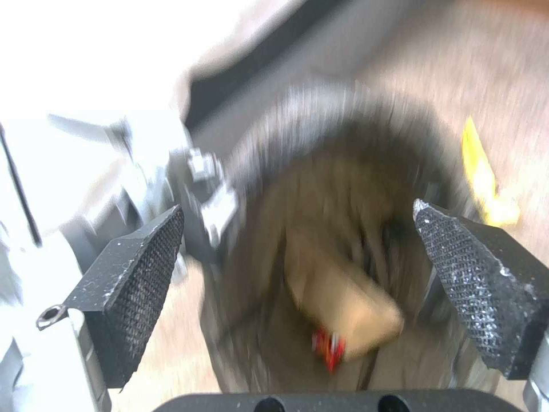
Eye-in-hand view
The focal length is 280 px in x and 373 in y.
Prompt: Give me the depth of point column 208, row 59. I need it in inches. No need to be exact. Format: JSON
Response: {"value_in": 22}

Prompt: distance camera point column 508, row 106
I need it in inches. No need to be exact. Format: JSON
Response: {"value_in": 23}

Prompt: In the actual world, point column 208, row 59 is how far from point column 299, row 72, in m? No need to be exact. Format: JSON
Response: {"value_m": 0.24}

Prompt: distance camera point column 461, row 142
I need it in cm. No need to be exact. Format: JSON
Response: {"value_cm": 58}

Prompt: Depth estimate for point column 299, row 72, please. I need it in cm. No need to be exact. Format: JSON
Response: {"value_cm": 70}

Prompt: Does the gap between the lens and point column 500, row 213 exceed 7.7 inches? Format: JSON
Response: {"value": true}

